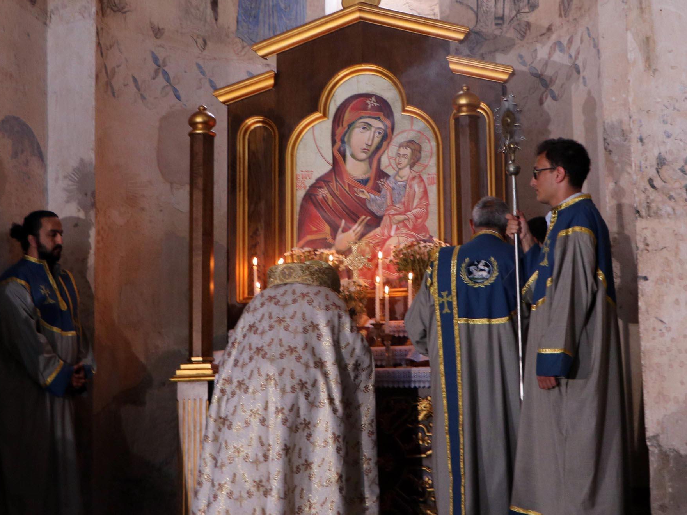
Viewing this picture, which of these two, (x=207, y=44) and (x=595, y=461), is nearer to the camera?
(x=595, y=461)

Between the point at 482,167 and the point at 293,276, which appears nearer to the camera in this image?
the point at 293,276

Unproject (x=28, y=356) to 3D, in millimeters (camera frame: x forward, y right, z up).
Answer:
(7384, -1963, -614)

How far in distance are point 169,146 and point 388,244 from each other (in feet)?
7.68

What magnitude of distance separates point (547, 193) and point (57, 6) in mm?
4883

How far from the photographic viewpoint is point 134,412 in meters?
9.26

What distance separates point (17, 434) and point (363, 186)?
2907 millimetres

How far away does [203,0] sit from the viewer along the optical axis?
9964mm

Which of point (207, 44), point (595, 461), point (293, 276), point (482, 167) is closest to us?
point (595, 461)

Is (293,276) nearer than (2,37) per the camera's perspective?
Yes

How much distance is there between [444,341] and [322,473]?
94 cm

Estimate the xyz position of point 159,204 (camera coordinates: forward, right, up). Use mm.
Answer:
(9592, -1492, 435)

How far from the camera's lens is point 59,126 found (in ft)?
29.4

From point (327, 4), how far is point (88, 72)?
2.61 m

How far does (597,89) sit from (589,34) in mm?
462

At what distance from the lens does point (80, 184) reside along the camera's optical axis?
8.83 metres

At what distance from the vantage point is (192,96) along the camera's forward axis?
9.79 m

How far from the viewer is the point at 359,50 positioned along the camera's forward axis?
8.54 metres

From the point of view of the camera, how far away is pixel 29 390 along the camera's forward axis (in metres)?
7.50

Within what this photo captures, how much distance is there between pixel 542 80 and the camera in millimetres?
9348

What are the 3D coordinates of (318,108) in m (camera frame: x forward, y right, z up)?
(8.58, -0.18, 1.09)

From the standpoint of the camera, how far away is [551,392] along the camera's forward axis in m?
5.47

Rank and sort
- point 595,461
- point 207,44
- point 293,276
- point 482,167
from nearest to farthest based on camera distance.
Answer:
point 595,461
point 293,276
point 482,167
point 207,44
